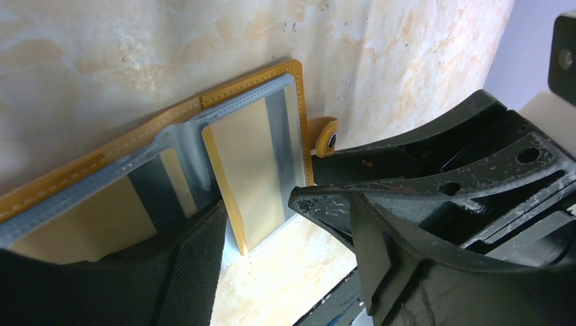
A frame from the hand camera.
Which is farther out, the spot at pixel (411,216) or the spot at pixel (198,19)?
The spot at pixel (411,216)
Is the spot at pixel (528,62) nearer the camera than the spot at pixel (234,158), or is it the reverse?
The spot at pixel (234,158)
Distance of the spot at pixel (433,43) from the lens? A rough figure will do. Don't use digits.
Twenty-nine centimetres
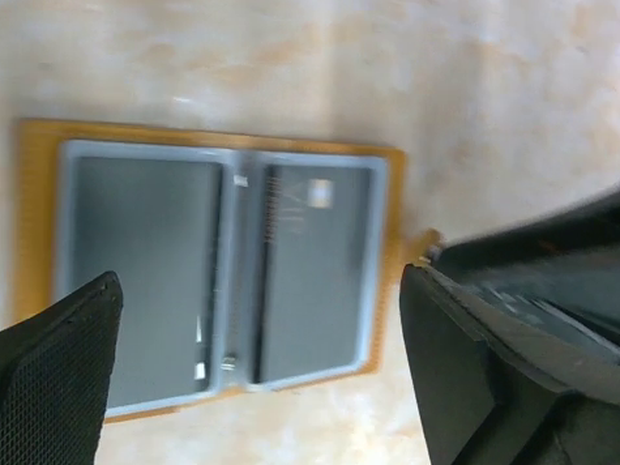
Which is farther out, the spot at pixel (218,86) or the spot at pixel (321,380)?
The spot at pixel (321,380)
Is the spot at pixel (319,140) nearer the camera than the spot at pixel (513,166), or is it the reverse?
The spot at pixel (319,140)
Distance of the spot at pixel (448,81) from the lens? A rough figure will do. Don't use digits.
Twenty-seven centimetres
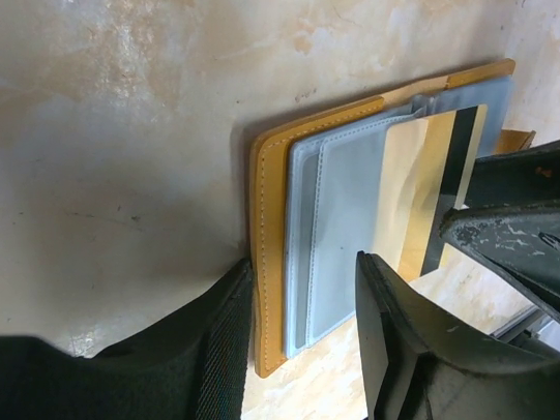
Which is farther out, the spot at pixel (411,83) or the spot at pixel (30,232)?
The spot at pixel (411,83)
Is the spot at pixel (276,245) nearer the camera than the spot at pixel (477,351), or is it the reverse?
The spot at pixel (477,351)
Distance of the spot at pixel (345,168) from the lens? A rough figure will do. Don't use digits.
Fifteen centimetres
